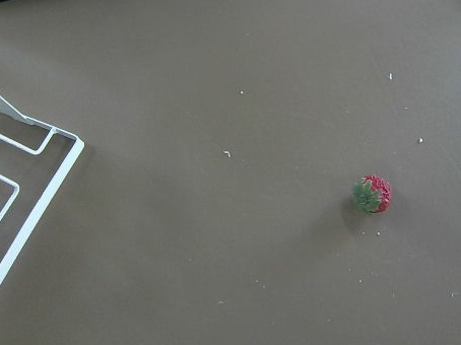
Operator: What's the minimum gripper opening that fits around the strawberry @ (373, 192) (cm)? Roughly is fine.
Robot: 3 cm
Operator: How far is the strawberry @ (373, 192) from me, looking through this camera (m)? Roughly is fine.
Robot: 0.38 m
